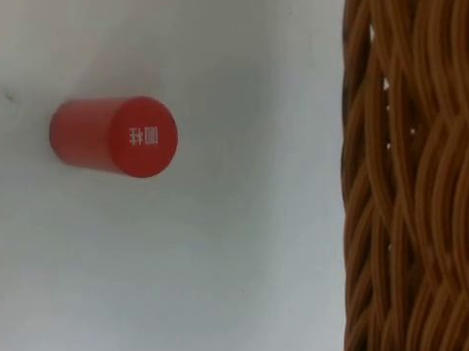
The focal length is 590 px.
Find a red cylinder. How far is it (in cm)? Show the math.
Pixel: (127, 136)
Edges: (113, 98), (113, 171)
Size in the image = 171 − 98 = 73 px
Physical size ≈ 2.7 cm
Depth = focal length × physical size / size in the image = 590 × 2.7 / 73 = 21.8 cm
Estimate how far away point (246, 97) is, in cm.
31.2
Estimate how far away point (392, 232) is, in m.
0.115
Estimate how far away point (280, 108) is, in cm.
32.4
